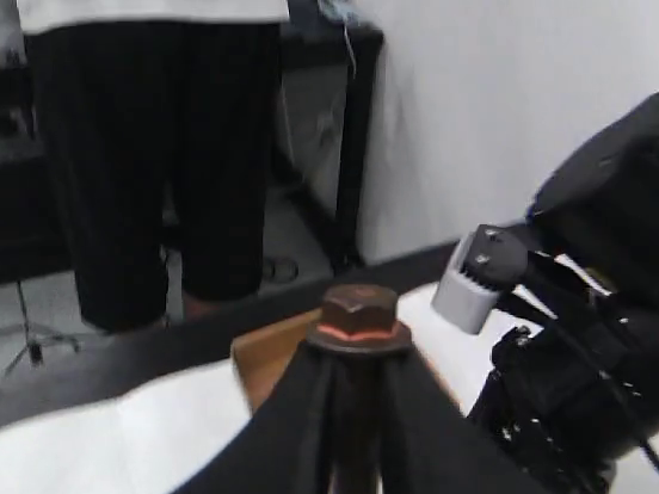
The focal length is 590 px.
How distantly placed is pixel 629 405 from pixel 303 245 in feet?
5.487

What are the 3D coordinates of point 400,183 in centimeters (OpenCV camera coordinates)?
(17.8, -16.0, 146.3)

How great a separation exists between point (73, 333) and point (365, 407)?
62.95 inches

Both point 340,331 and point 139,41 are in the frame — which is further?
point 139,41

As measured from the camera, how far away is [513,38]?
95.3 cm

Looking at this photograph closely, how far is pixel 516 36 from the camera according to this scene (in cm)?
94.5

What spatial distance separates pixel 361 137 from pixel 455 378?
108.6 centimetres

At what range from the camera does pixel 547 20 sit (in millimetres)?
872

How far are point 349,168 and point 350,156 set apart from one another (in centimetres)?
3.9

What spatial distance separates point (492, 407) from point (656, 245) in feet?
0.326

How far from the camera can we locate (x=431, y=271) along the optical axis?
27.78 inches

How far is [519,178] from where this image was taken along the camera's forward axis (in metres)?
1.038

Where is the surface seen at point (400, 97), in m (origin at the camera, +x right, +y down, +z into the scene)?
(0.166, -0.351, 1.361)

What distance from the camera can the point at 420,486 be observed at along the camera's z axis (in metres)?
0.072

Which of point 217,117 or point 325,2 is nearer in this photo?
point 217,117

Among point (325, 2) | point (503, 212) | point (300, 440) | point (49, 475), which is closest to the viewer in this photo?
point (300, 440)

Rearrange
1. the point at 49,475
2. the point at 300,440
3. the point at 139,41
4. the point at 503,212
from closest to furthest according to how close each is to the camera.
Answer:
the point at 300,440 → the point at 49,475 → the point at 139,41 → the point at 503,212

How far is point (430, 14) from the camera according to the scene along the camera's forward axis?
1.170 metres

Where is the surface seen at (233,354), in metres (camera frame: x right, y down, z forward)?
(-0.088, 0.099, 0.551)

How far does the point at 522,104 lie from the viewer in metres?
0.979

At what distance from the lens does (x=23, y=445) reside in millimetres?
510

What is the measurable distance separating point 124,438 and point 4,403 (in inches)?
4.81

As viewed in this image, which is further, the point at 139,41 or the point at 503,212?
the point at 503,212
